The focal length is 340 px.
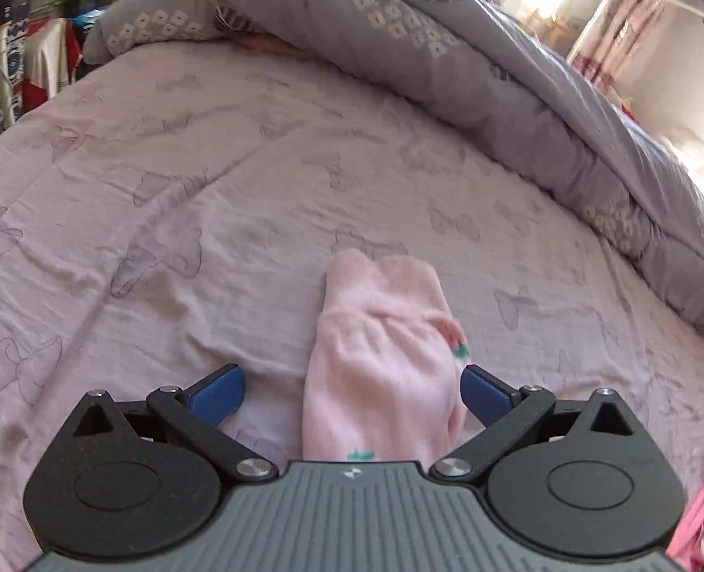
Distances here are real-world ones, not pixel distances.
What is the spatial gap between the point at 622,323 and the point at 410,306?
0.328 m

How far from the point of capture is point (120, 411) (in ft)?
0.236

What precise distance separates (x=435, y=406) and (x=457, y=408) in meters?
0.020

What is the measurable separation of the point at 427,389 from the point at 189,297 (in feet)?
0.399

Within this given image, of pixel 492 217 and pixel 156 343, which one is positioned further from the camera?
pixel 492 217

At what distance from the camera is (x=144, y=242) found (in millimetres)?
160

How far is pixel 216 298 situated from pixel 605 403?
0.166 meters

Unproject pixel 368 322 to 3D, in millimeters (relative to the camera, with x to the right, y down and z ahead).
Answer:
(8, 17, 163)

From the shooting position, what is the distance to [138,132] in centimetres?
21.1

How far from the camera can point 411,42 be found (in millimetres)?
338

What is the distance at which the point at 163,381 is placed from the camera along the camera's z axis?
0.126 meters

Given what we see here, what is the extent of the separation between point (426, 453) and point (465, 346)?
0.242ft

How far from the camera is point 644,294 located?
421 mm

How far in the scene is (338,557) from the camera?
0.126 ft

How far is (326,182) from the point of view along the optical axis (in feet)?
0.818

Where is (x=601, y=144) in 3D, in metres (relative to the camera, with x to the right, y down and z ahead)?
(0.376, -0.215, 0.376)

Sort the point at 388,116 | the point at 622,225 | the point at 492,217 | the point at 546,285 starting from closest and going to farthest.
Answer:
1. the point at 546,285
2. the point at 492,217
3. the point at 388,116
4. the point at 622,225

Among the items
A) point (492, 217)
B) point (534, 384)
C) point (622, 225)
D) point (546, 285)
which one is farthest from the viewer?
point (622, 225)

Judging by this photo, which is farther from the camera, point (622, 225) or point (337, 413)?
point (622, 225)

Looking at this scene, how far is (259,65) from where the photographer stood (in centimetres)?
35.2

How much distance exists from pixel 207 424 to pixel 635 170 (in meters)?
0.654

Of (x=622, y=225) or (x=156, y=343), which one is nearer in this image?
(x=156, y=343)

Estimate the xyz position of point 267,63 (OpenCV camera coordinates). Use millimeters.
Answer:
(-110, -290, 362)
